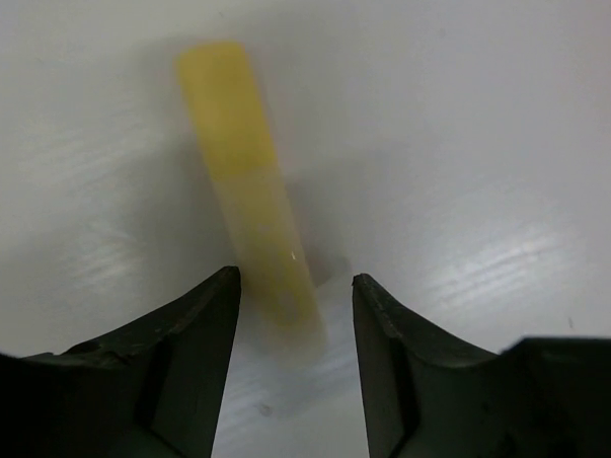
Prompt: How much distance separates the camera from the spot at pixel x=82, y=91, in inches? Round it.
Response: 5 in

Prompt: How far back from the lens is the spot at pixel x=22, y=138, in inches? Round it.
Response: 5 in

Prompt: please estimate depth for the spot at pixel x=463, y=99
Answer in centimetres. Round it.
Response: 16 cm

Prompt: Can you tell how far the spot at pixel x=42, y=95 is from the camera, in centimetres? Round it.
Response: 13 cm

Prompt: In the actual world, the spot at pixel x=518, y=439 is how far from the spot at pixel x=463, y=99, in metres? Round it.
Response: 0.15 m

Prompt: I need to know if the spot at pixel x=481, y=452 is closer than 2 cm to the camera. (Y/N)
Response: N

